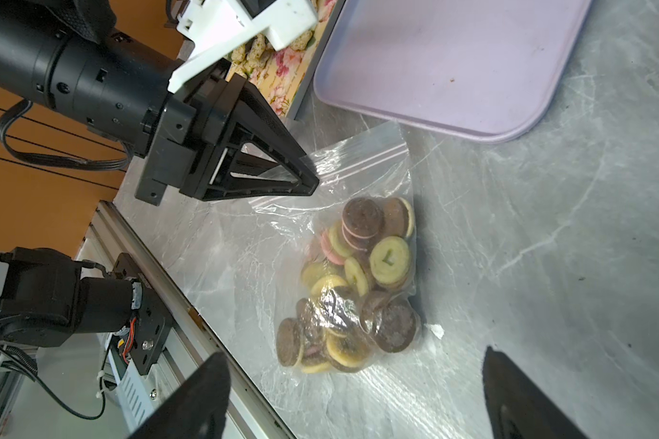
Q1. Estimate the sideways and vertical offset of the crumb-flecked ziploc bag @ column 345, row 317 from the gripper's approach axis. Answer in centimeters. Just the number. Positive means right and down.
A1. (-0.8, 7.6)

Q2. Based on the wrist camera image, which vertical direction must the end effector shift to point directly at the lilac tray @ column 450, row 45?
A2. up

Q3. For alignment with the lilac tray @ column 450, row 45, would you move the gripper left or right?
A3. right

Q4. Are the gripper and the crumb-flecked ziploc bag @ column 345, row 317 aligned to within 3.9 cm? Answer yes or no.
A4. no

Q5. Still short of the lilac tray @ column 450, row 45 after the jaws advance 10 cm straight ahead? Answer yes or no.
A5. yes

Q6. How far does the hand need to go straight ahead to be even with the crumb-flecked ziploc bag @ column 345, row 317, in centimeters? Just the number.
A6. 8.8

